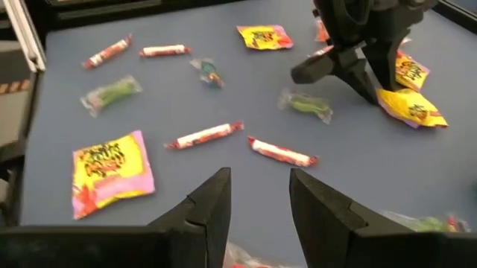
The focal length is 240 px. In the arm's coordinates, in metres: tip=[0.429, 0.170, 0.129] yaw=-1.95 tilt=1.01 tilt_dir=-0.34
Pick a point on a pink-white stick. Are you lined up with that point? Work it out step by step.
Pink-white stick: at (282, 152)
Spot straight below the gripper: (262, 246)
Offset right in the picture ≈ 0.027 m
Offset up in the picture ≈ 0.095 m
Picture right, in the arm's axes = (cos(yaw), sin(yaw)) = (cos(-1.95), sin(-1.95)) = (-0.370, -0.929)
Picture up, in the arm's axes = (-sin(yaw), cos(yaw)) = (0.929, -0.370)
Move = offset right × picture right + offset up × picture up = 0.027 × (-0.370, -0.929) + 0.095 × (0.929, -0.370) = (0.078, -0.060) m
New position = tip + move = (0.429, 0.170) + (0.078, -0.060) = (0.507, 0.110) m
Distance to move = √(0.078² + (-0.060)²) = 0.098 m
Lined up (within 0.02 m)? 0.098 ≥ 0.02, so no
